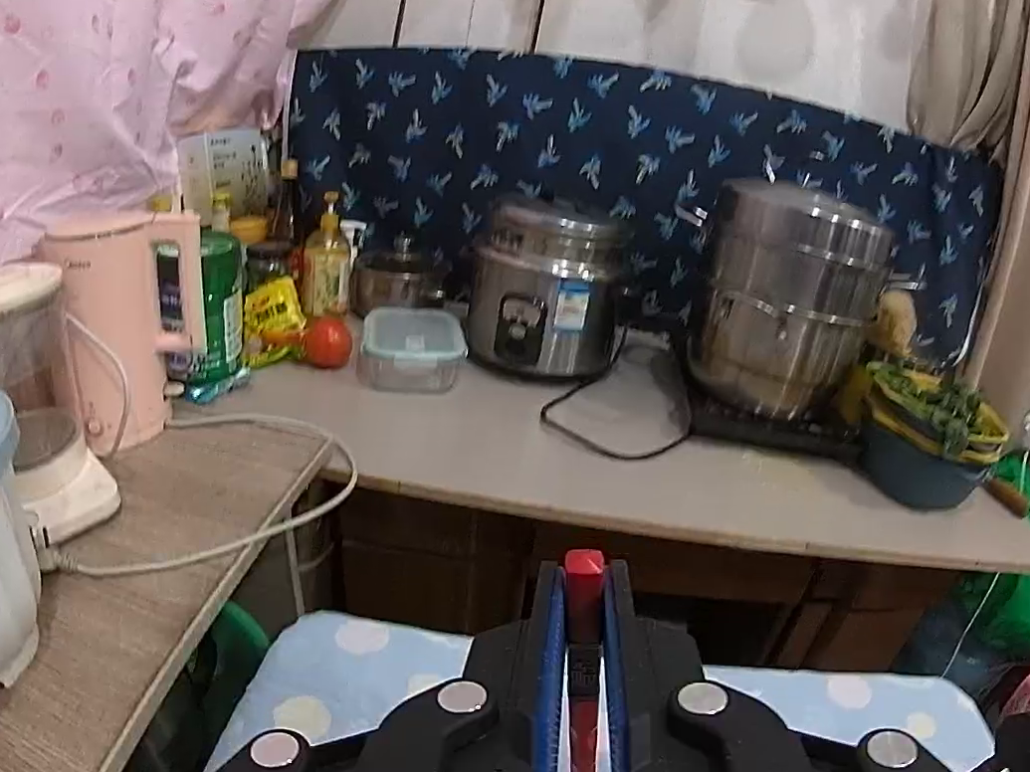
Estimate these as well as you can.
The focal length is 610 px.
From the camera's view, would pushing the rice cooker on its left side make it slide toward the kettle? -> no
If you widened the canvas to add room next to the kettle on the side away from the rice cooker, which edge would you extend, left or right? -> left
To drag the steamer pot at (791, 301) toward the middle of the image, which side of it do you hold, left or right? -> left
